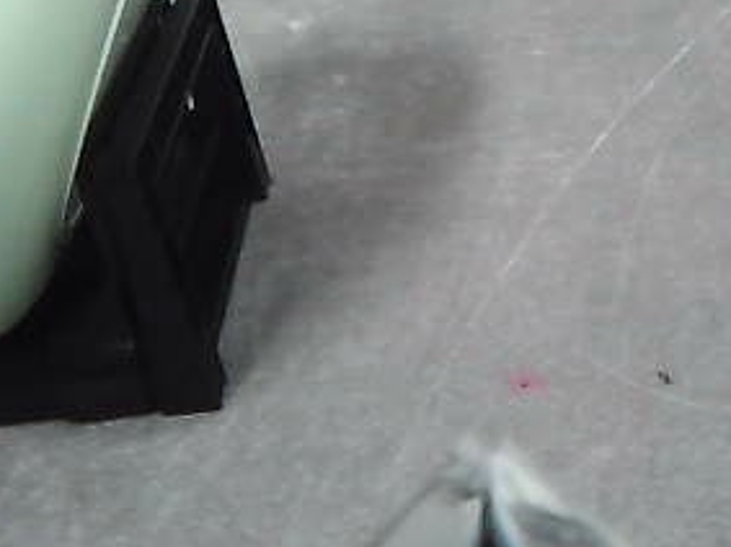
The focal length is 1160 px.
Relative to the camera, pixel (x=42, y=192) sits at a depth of 26.5cm.
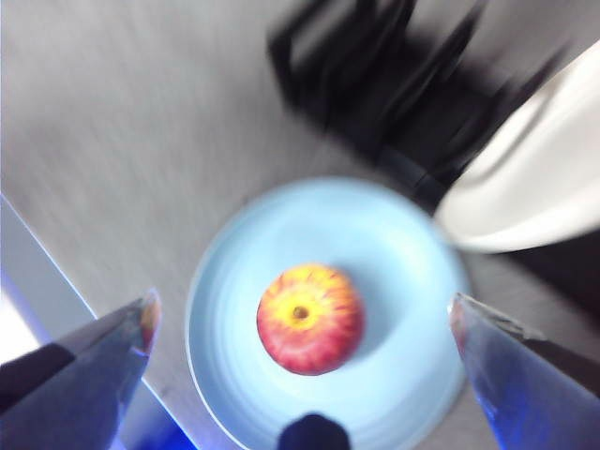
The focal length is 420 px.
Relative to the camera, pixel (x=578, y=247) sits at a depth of 30.1cm.
